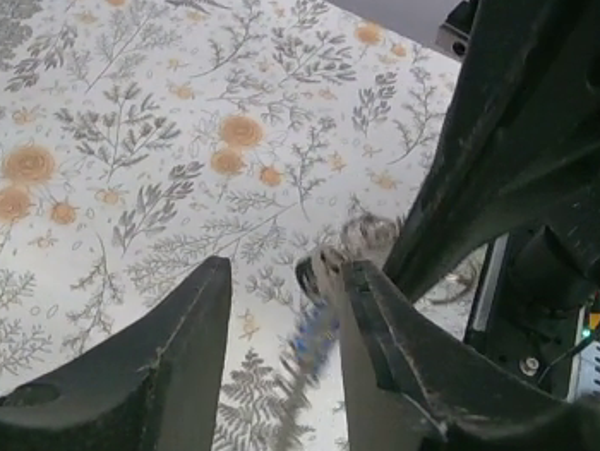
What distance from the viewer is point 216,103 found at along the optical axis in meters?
0.61

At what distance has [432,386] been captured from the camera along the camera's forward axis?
7.9 centimetres

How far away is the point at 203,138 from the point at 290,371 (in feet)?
0.74

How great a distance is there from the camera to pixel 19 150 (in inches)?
20.85

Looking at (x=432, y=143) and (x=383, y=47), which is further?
(x=383, y=47)

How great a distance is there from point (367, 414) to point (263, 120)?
0.53m

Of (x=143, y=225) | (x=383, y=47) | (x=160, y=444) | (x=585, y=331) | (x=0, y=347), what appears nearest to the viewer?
(x=160, y=444)

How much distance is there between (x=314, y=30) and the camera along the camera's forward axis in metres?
0.72

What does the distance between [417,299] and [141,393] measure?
12.1 cm

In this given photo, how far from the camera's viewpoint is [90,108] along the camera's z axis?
57.2cm

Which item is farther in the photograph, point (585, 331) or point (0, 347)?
point (585, 331)

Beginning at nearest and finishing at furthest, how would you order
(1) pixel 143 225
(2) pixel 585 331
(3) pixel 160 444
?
(3) pixel 160 444 → (1) pixel 143 225 → (2) pixel 585 331

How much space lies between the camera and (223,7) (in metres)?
0.70

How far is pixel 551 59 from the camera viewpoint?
158mm

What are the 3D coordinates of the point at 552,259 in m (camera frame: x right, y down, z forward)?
(0.195, 0.026, 0.515)

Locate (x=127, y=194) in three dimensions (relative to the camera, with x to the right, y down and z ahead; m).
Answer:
(-0.137, -0.025, 0.530)

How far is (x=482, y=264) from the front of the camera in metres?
0.57

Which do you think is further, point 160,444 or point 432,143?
point 432,143

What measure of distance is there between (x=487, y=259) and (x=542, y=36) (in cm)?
44.1

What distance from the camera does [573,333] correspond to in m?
0.54

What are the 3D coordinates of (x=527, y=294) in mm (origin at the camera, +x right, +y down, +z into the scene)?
(184, 55, 545)

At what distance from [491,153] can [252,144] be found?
17.29 inches

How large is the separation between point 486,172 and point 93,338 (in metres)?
0.35
